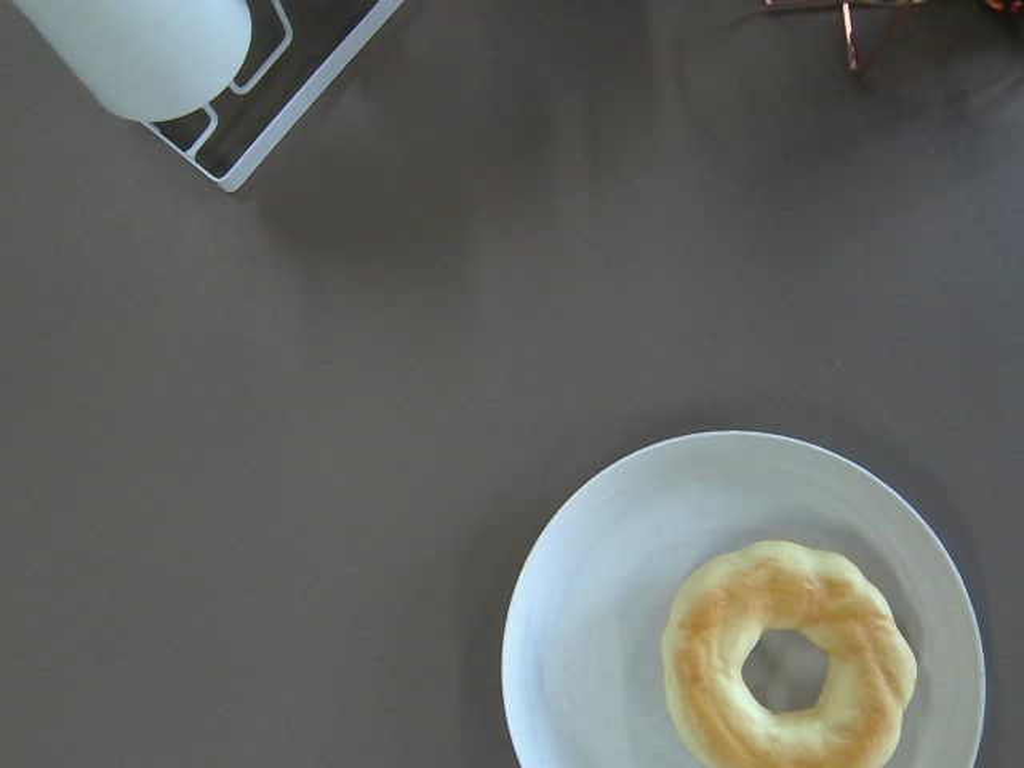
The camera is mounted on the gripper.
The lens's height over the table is thirty-four centimetres.
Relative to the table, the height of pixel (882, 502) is two centimetres.
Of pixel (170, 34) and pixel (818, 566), pixel (818, 566) is lower.
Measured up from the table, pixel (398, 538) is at zero centimetres.
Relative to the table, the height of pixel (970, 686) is two centimetres.
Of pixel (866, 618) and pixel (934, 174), pixel (934, 174) is lower.
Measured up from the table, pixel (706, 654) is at three centimetres.
